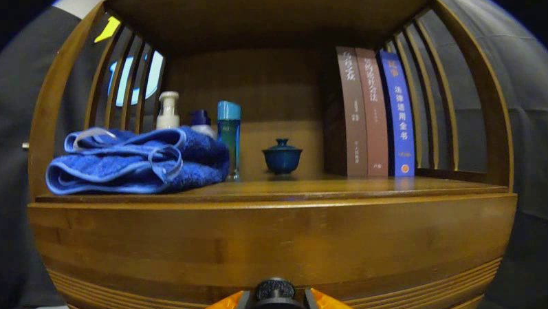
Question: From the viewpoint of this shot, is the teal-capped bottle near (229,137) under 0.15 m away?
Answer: no

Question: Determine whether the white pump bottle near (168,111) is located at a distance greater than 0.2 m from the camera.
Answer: yes

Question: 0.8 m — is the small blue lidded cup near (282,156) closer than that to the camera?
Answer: yes

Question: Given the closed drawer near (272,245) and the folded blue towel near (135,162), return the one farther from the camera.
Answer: the folded blue towel

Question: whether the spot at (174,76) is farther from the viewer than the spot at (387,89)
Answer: yes

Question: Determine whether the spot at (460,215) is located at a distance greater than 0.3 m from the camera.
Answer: no

